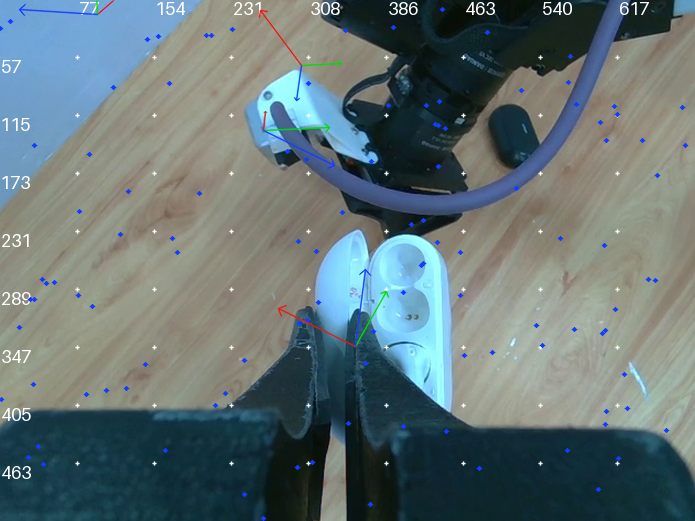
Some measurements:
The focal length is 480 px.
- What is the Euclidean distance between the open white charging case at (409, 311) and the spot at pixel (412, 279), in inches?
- 0.4 inches
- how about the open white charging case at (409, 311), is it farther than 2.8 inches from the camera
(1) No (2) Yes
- 2
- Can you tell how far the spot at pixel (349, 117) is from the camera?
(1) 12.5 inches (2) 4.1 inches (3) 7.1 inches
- 1
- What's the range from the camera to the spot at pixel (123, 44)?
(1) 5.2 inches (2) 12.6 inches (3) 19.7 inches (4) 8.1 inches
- 3
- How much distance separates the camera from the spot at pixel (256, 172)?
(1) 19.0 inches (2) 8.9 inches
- 1
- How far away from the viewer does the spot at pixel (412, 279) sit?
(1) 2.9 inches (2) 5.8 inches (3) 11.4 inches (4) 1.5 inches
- 2
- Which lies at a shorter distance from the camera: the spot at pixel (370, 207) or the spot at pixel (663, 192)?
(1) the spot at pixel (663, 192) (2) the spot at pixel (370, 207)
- 2
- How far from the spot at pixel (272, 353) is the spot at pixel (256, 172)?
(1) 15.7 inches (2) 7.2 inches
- 2
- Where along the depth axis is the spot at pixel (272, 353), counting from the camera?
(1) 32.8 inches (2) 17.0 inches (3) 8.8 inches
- 2
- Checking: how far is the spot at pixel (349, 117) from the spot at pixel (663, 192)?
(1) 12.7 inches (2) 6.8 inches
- 1
